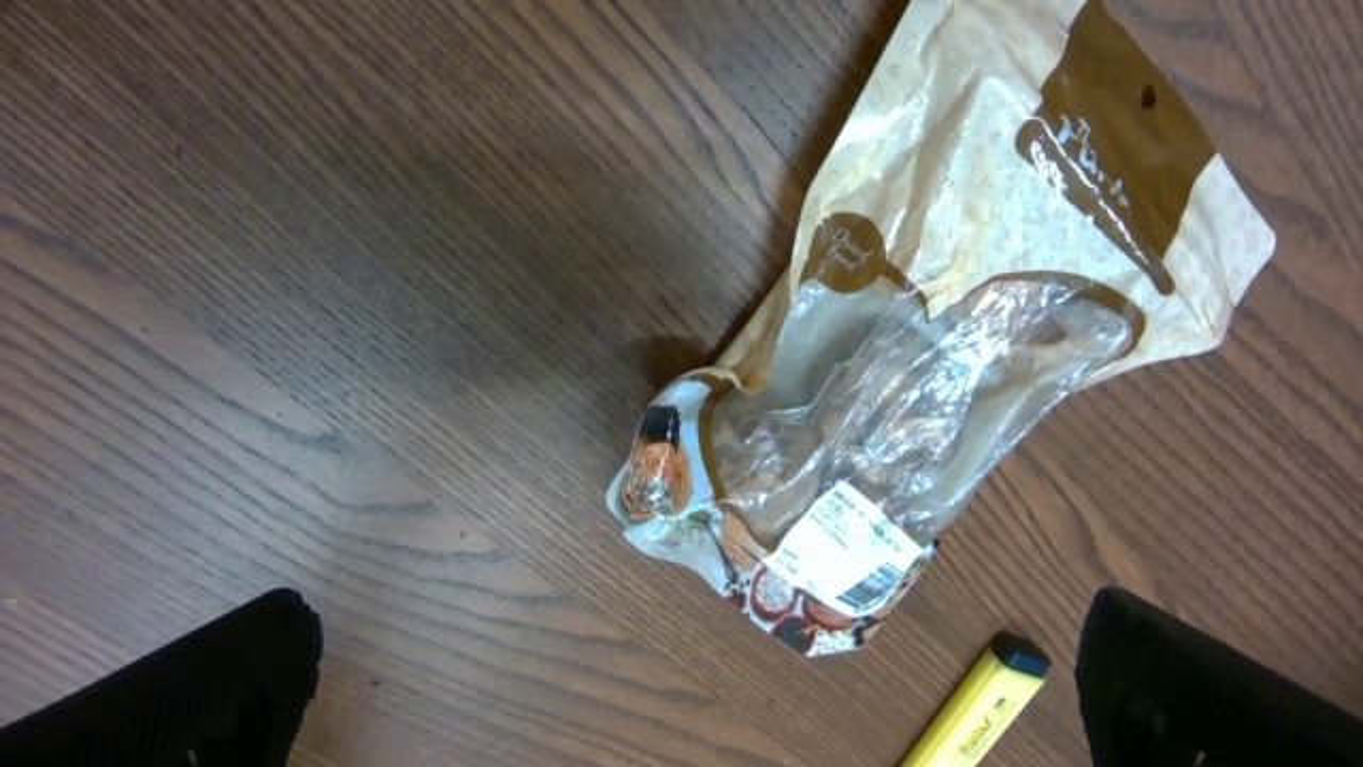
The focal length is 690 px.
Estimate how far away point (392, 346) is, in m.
0.218
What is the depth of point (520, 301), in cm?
21.6
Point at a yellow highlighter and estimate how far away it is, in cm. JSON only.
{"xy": [1002, 684], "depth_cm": 28.1}
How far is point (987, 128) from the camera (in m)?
0.181
